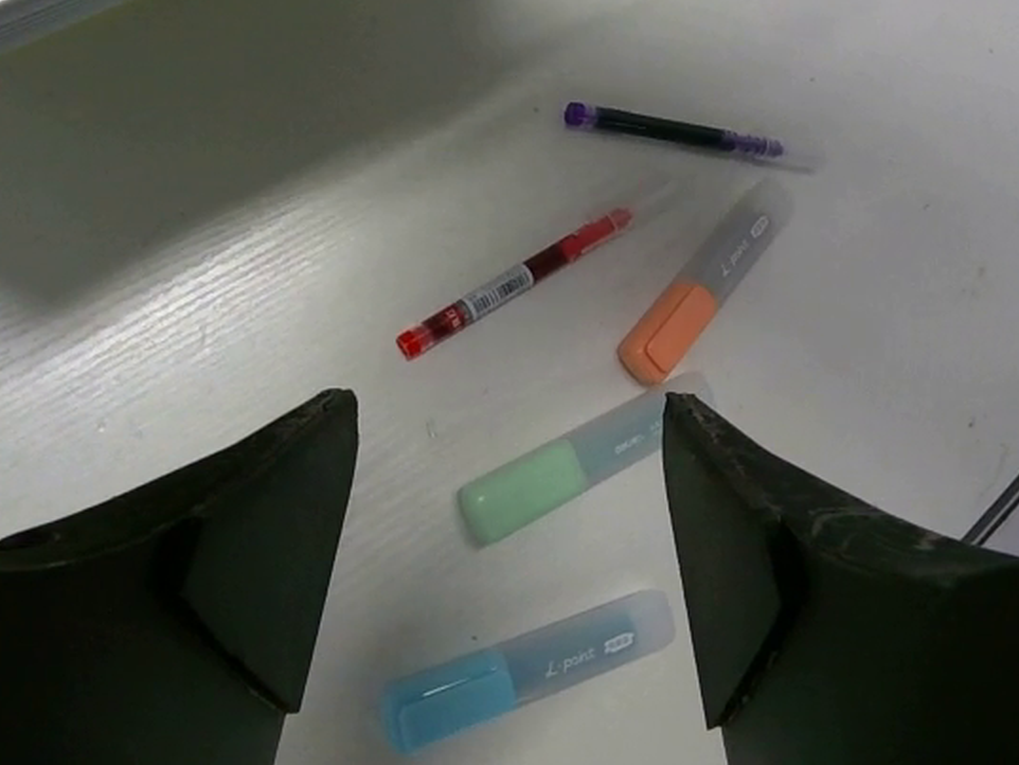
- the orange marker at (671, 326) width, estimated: 22 millimetres
